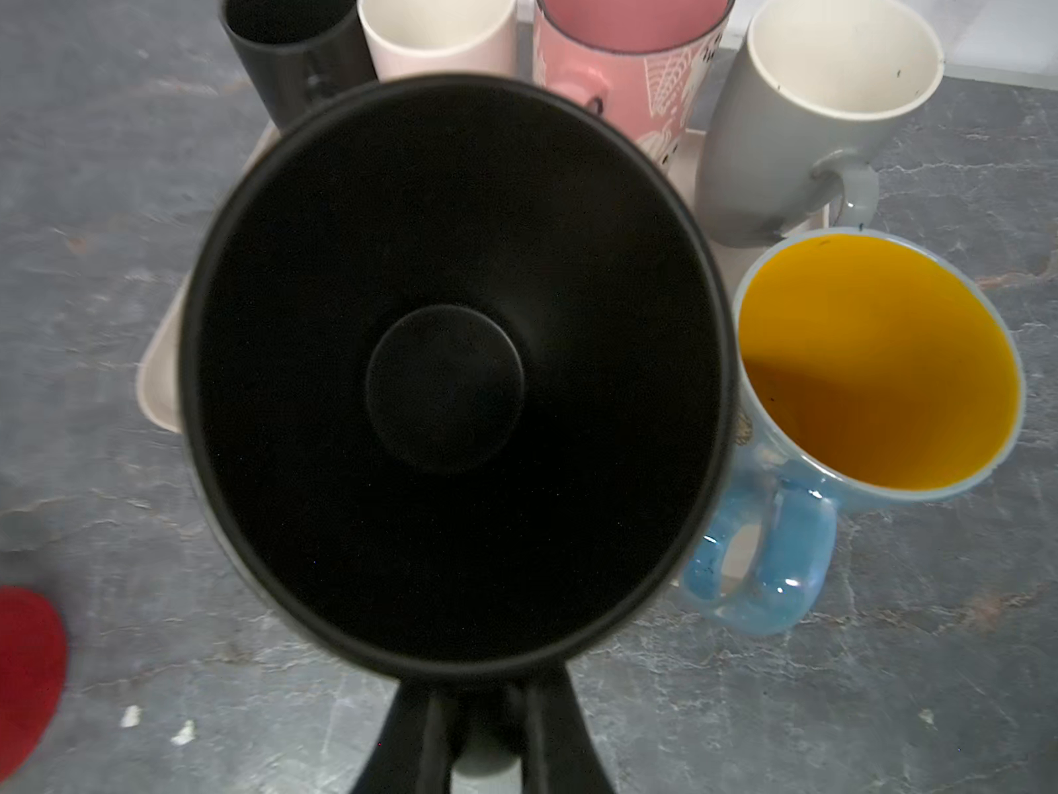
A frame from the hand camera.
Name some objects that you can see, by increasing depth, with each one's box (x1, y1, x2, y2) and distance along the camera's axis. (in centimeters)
gray mug: [696, 0, 944, 247], 25.3 cm
white tray: [136, 123, 829, 433], 27.1 cm

